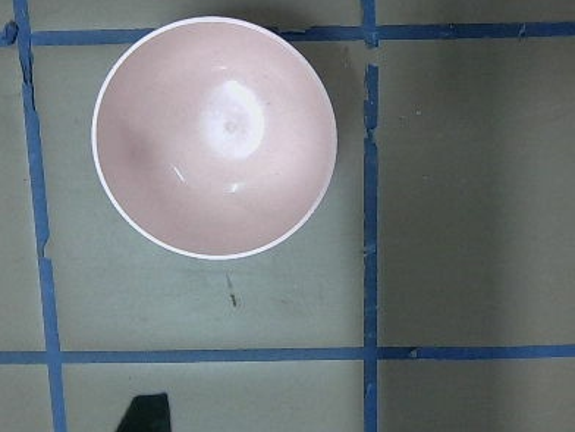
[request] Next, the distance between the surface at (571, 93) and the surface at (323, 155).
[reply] about 0.184 metres
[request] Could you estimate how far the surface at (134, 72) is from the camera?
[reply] about 0.417 metres
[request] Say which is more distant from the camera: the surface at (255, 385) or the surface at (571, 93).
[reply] the surface at (255, 385)
